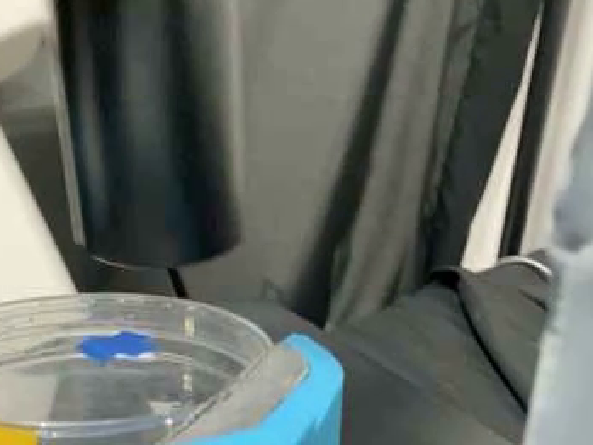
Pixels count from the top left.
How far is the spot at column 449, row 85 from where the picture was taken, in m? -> That's 1.012 m.
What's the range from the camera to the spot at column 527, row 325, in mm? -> The camera is 662 mm from the spot at column 527, row 325.
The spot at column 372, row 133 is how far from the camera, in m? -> Depth: 0.977 m.
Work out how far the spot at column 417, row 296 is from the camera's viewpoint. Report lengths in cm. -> The depth is 72.5 cm.
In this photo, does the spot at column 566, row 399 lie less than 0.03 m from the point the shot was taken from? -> no
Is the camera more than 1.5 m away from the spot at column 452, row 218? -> no
